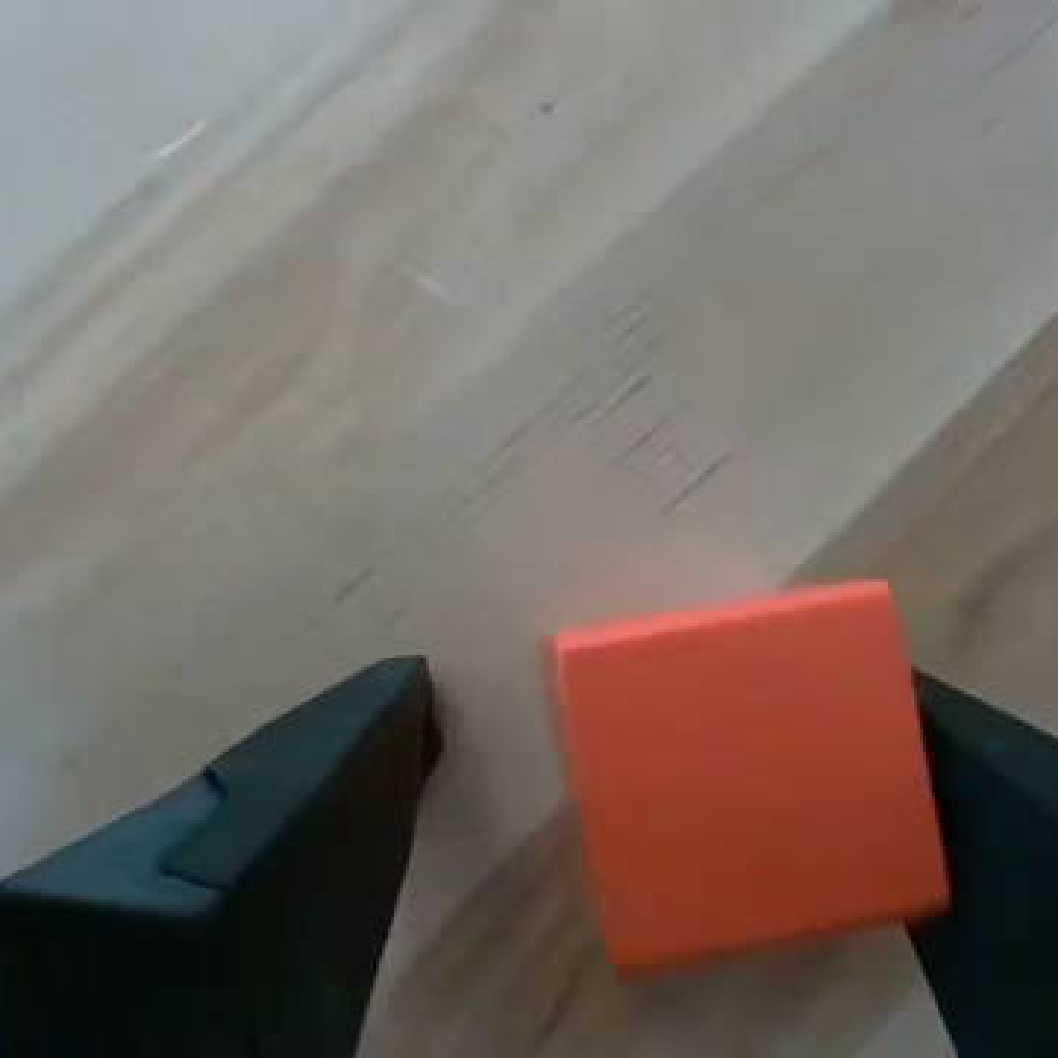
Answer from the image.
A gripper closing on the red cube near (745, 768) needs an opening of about 2.9 centimeters.
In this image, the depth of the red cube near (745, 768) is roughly 8.0 centimeters.
